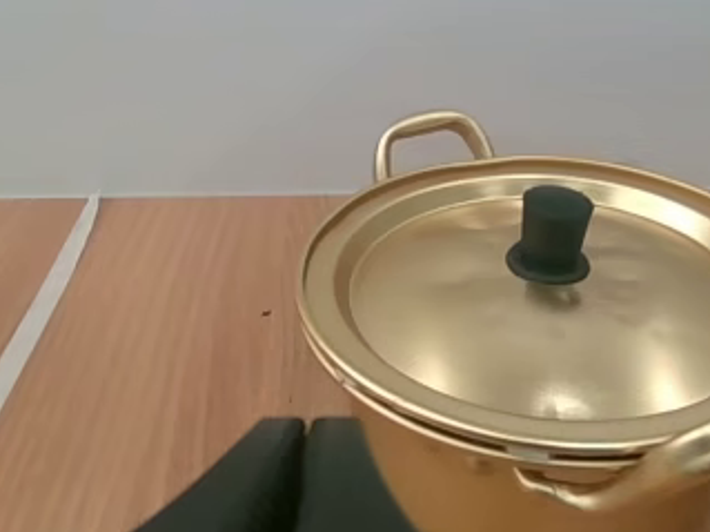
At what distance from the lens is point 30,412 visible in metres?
0.35

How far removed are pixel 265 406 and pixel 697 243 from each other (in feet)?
0.58

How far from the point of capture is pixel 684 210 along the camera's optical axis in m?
0.32

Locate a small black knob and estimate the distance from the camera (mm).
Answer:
[550, 234], 271 mm

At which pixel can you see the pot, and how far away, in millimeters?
(566, 490), 228 millimeters

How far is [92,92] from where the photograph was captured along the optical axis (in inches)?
18.52

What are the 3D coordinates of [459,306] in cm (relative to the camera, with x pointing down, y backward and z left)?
(1.3, -27.5, -3.3)

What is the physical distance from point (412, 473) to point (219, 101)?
0.28 m

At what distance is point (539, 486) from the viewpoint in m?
0.23

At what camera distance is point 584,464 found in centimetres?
21.8

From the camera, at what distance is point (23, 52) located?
459mm

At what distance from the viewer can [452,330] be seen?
26.6 centimetres

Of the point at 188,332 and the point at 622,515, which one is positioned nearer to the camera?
the point at 622,515

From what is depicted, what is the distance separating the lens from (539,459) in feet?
0.73

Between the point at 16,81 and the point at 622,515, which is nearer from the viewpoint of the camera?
the point at 622,515

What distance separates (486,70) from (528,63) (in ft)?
0.07

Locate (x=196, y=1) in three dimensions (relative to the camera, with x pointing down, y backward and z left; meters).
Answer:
(-0.136, -0.442, 0.080)

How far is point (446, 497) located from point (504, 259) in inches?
3.16

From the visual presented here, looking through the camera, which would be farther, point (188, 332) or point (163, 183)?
point (163, 183)
